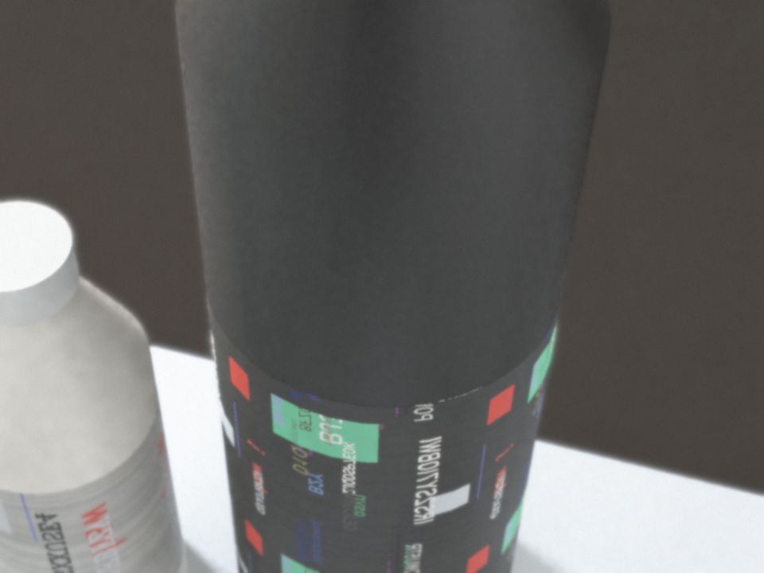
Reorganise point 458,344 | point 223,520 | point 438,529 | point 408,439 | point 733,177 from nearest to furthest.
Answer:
point 458,344 < point 408,439 < point 438,529 < point 223,520 < point 733,177

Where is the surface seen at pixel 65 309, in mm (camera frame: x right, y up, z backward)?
(-79, -6, -335)

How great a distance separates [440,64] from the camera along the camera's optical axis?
23.8cm

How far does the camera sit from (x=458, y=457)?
32.2cm

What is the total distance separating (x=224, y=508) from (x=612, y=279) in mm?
516

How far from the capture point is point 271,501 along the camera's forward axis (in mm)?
348

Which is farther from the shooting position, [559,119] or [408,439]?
[408,439]

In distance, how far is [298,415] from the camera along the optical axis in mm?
311

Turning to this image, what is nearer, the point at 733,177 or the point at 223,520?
the point at 223,520

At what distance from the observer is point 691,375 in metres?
0.974

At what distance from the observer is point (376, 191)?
0.823 ft

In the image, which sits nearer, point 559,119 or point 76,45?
point 559,119

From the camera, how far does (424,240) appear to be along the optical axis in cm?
26.2

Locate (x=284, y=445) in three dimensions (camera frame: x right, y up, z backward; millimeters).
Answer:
(-23, -38, -324)

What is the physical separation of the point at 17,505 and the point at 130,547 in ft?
0.139

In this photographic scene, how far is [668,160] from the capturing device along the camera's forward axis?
83.6 cm

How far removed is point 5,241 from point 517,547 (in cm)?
21.3

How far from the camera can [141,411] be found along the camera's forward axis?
35.9 centimetres

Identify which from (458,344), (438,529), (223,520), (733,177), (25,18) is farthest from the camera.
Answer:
(25,18)

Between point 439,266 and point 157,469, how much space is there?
0.489 ft

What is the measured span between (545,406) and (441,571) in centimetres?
69.5

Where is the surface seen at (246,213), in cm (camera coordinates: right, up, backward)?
(-2.7, 1.5, -27.1)

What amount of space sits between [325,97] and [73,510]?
0.170 m
